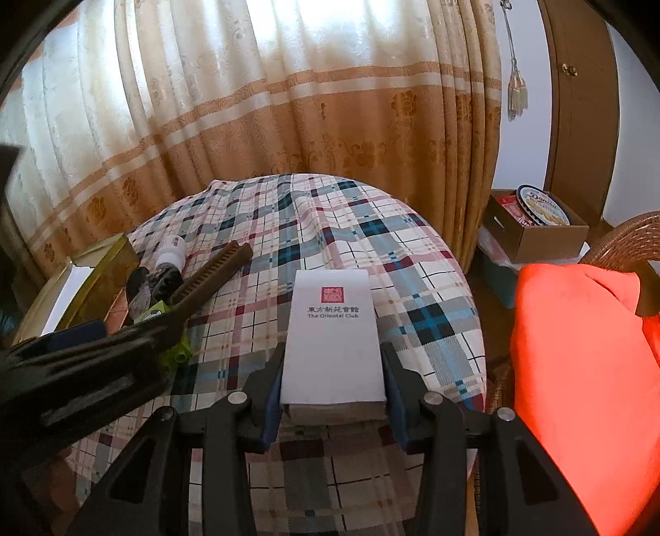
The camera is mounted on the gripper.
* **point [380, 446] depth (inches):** 4
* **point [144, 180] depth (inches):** 20
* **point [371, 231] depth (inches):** 8
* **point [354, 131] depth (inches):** 23
